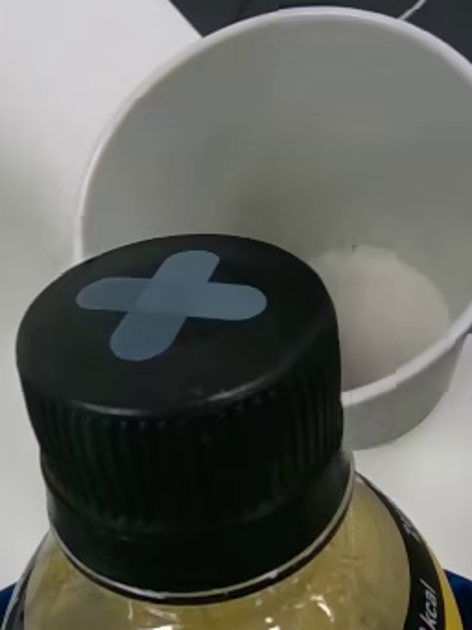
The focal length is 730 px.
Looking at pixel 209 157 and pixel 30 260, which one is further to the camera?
pixel 30 260

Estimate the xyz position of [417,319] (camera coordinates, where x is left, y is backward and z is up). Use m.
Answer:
(-0.133, -0.530, -0.004)

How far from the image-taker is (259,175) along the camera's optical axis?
0.468 metres

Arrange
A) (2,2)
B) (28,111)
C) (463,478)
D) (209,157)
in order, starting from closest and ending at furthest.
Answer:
(209,157), (463,478), (28,111), (2,2)

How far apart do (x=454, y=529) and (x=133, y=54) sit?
1.686ft

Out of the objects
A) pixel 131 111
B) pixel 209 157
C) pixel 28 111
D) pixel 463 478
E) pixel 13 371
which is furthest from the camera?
pixel 28 111

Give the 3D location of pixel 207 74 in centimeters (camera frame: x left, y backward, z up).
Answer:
(1.5, -38.7, 12.7)

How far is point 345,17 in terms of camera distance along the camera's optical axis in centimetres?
35.7

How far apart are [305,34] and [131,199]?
124mm

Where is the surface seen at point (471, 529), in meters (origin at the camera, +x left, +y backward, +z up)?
(-0.156, -0.474, -0.143)

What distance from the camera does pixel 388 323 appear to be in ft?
1.763

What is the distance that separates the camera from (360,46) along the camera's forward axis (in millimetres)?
369

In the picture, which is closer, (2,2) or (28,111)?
(28,111)

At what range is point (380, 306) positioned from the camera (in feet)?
1.781

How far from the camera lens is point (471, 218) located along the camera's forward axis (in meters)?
0.386

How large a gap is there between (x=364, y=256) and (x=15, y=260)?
1.021 feet

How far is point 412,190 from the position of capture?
1.483 ft

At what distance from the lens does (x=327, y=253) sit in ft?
1.856

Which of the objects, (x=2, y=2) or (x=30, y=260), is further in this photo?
(x=2, y=2)

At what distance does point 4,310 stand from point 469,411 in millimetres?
397

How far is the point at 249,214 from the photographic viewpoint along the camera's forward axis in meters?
0.493

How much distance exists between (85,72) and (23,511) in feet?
1.364

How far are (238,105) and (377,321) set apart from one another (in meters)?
0.205
